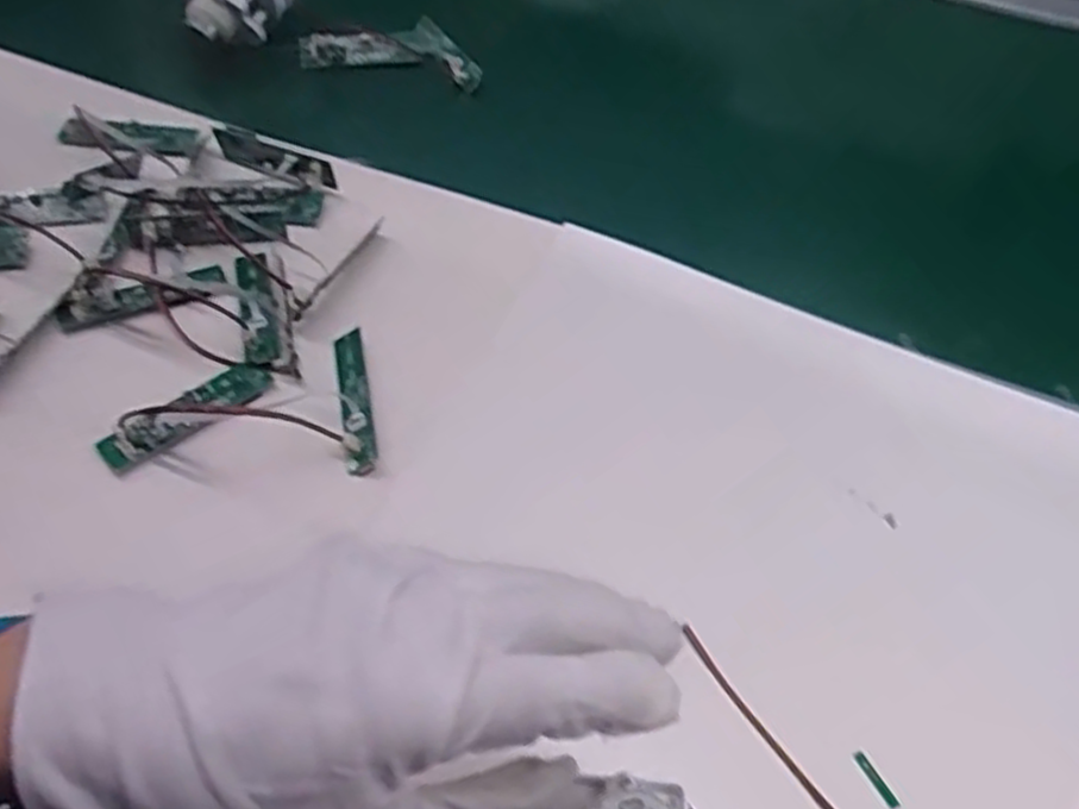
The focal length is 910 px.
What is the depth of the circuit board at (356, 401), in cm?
43.2
